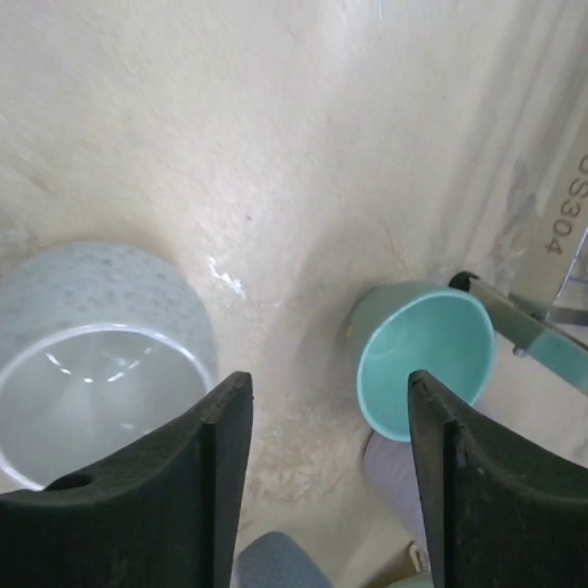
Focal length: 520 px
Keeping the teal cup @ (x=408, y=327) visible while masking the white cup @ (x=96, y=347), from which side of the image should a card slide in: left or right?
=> left
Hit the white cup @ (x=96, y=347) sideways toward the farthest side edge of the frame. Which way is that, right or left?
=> right
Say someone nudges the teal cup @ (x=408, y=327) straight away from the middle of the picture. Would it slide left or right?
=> right
